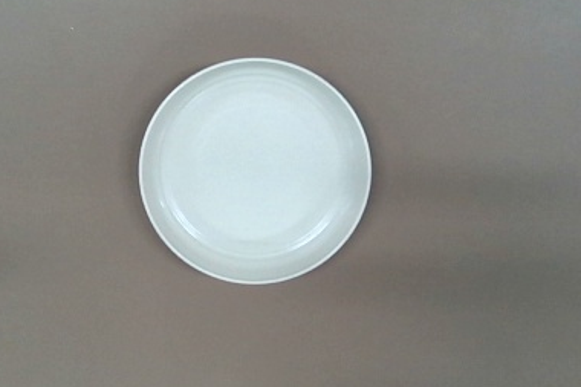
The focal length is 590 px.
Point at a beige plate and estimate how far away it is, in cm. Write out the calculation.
Pixel: (257, 170)
Opposite edges: (138, 171), (372, 171)
Size in pixels = 372 - 138 = 234 px
Physical size: about 20.0 cm
Depth = focal length * physical size / size in pixels = 590 * 20.0 / 234 = 50.4 cm
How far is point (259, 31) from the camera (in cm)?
49.8
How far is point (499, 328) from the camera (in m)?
0.57
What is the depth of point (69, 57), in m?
0.51
